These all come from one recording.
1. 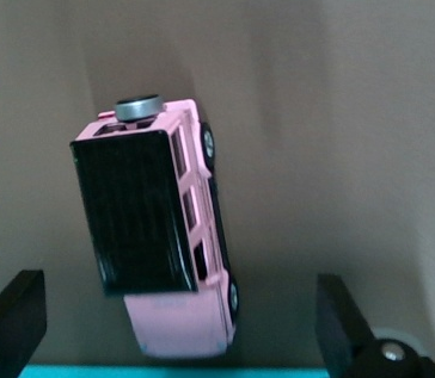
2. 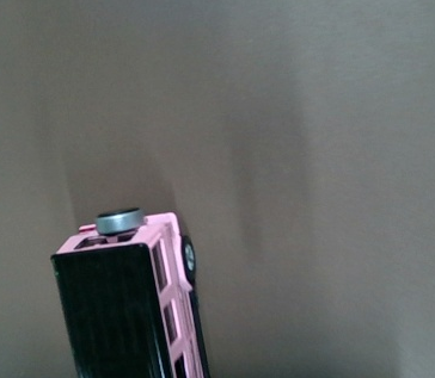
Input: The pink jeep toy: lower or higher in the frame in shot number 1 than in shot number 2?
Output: higher
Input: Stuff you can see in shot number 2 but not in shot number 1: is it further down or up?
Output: up
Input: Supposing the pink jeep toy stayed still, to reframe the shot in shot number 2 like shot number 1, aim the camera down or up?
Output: down
